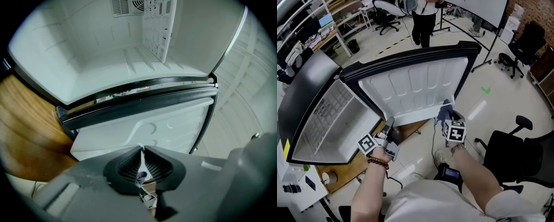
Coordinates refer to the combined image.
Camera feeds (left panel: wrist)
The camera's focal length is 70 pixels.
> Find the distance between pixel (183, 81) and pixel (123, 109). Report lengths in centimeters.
16.1 cm
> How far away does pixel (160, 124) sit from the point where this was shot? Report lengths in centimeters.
15.3 cm
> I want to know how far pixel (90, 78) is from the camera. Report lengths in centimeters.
12.1 cm
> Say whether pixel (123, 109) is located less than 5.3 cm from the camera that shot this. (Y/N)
N
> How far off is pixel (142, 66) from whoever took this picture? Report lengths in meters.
0.127 m
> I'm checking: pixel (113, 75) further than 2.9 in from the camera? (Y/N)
Y
